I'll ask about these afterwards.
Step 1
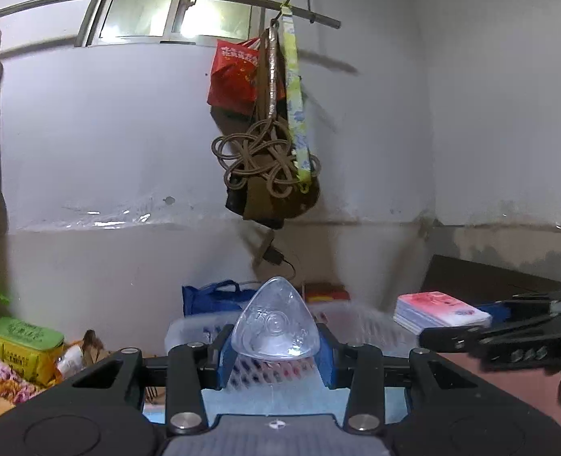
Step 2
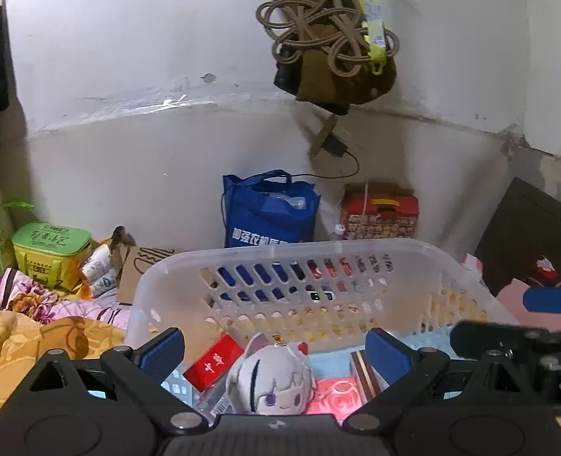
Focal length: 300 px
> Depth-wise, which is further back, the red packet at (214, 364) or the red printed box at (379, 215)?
The red printed box.
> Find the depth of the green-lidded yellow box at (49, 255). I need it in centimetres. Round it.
Approximately 70 centimetres.
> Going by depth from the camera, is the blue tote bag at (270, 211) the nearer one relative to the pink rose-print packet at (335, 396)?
No.
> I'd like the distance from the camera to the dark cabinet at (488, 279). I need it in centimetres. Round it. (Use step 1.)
Approximately 100 centimetres.
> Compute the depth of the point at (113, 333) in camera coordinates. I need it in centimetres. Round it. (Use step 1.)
Approximately 88 centimetres.
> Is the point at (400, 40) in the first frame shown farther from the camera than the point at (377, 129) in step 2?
Yes.
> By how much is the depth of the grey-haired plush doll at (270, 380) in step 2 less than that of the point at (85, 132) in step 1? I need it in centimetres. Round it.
64 centimetres.
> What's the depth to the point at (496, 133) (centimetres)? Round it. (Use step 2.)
Approximately 91 centimetres.
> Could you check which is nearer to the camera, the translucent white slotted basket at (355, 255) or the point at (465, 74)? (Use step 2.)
The translucent white slotted basket at (355, 255).
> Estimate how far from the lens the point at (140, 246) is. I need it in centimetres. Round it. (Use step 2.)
Approximately 93 centimetres.
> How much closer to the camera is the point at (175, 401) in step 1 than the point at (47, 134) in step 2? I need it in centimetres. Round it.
64 centimetres.
